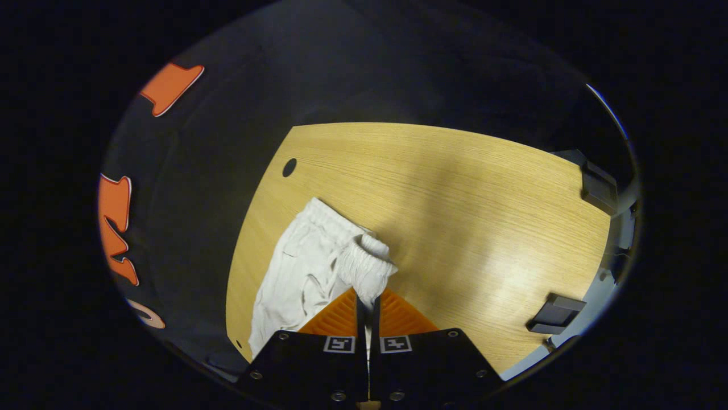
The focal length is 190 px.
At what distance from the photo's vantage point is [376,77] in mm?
460

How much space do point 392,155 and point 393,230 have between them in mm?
128

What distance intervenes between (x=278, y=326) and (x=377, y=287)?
11.32 inches

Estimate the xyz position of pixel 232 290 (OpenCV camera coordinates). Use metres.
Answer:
(-0.422, 0.292, 0.408)

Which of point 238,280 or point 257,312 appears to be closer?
point 257,312

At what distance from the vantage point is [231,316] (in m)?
0.389

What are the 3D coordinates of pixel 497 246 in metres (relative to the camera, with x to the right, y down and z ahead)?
(0.144, 0.045, 0.155)

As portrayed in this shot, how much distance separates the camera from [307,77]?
15.80 inches

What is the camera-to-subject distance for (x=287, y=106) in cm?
43.0

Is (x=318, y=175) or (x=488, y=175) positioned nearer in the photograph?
(x=488, y=175)

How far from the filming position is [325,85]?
0.457 m

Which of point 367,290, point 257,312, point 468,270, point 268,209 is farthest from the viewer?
point 268,209

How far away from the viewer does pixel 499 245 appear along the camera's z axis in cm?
15.5

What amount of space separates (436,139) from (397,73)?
455mm

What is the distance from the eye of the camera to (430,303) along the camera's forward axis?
0.562 ft

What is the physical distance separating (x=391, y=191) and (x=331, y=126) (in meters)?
0.256

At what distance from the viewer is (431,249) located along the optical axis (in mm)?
194

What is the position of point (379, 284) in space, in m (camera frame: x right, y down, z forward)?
(0.010, 0.063, 0.125)

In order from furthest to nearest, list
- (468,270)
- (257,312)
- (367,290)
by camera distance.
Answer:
1. (257,312)
2. (468,270)
3. (367,290)

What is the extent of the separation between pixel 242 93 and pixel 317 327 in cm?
54.0

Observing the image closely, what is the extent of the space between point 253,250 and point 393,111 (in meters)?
0.674

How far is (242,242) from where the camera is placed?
17.19 inches
